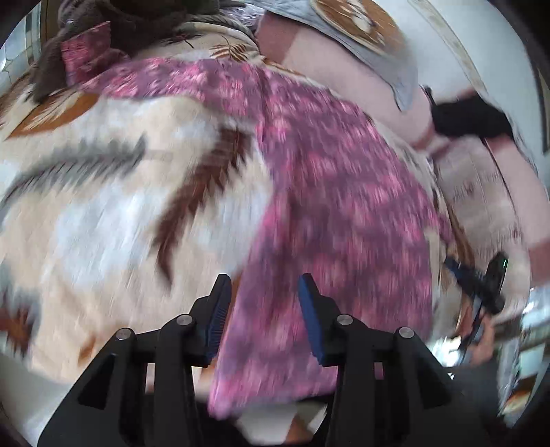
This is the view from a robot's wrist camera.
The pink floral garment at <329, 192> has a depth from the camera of 31.0 centimetres.
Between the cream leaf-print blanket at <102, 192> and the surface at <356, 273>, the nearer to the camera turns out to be the cream leaf-print blanket at <102, 192>.
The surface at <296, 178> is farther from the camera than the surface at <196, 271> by 10.1 centimetres.
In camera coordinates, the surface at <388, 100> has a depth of 51.9 centimetres.
